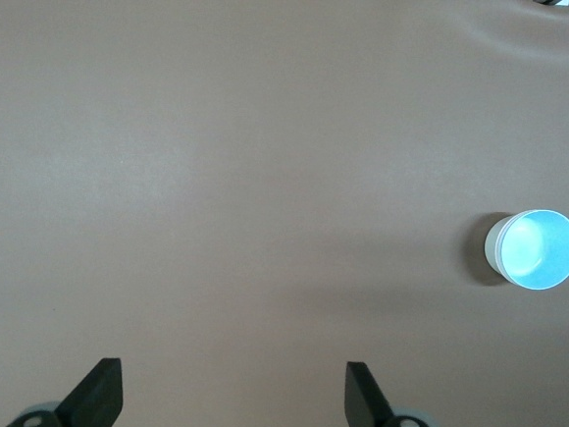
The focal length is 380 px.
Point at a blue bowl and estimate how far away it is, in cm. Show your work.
Pixel: (536, 250)
Endpoints: (526, 211), (526, 288)
Size in pixels = 288 - 211 = 77 px
Real size ~ 11.7 cm
Depth = focal length * real size / size in pixels = 380 * 11.7 / 77 = 57.7 cm
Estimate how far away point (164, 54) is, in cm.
56.9
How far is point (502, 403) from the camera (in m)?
0.64
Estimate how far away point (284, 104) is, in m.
0.58
